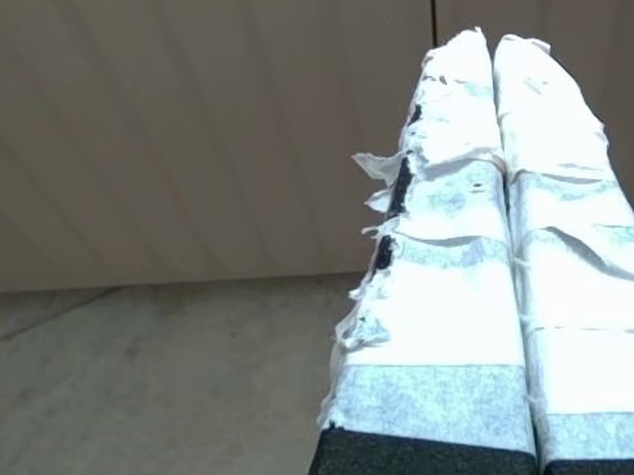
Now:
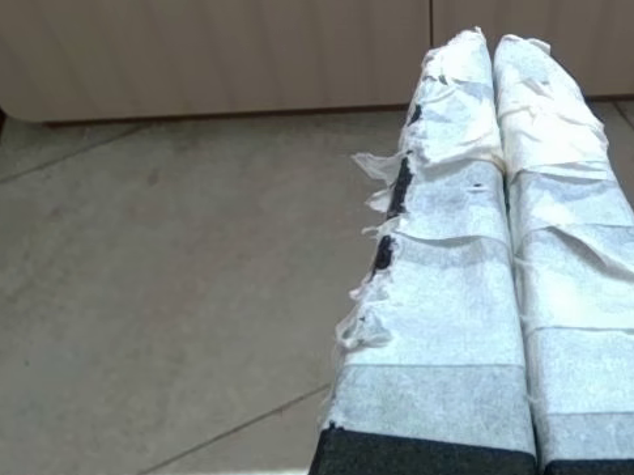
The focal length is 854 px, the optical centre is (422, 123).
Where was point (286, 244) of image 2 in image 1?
[282, 434]
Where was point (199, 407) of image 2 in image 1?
out of view
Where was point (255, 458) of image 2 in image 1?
out of view
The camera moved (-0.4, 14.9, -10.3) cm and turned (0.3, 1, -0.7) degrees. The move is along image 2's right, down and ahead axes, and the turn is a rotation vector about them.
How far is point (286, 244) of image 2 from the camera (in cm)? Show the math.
Match in image 1: (282, 434)
Lens distortion: small
Without the rotation = (282, 434) rotated by (-0.3, -1, 0.7) degrees = (263, 438)
Disparity in y = 438 − 244 = 194 px
Pixels from centre = 438 − 123 = 315 px
Depth = (focal length × move down − pixels from centre × move ahead) ÷ disparity = (854 × 14.9 − 315 × (-10.3)) ÷ 194 = (12724.6 − (-3244.5)) ÷ 194 = 15969.1 ÷ 194 = 82.3 cm
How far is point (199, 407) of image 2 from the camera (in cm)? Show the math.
Match in image 1: out of view, so can't triangulate
Depth by eye ≈ 73.2 cm
